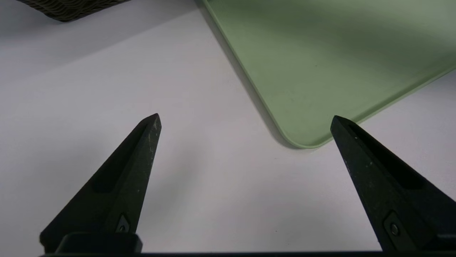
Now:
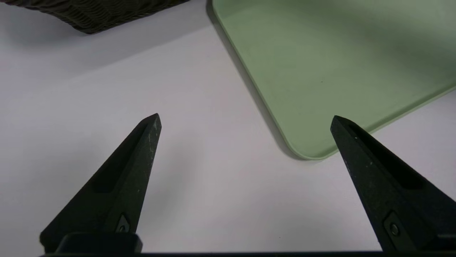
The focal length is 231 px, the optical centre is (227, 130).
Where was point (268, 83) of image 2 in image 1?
[259, 70]
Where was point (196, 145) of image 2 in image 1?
[185, 138]
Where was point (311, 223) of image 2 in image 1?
[308, 214]
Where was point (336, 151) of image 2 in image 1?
[332, 139]
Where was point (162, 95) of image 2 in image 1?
[148, 87]
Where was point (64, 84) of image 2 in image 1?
[40, 78]
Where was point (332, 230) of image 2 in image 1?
[329, 220]
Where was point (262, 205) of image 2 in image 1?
[257, 198]
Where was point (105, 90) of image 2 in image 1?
[86, 82]
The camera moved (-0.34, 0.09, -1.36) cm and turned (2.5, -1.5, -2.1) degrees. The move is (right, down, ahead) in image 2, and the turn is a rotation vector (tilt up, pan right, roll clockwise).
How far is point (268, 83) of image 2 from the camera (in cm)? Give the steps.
Same point in image 1: (259, 70)
Lens distortion: small
Without the rotation = (259, 70) rotated by (-2.5, 1.5, 2.1) degrees = (267, 82)
Disparity in x = 267 − 268 = -1 px, too small to triangulate
Depth by eye ≈ 29.7 cm
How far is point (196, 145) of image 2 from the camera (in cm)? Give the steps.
Same point in image 1: (185, 138)
Lens distortion: small
Without the rotation = (185, 138) rotated by (-2.5, 1.5, 2.1) degrees = (191, 147)
Disparity in x = 191 − 196 = -5 px, too small to triangulate
Depth by eye ≈ 27.2 cm
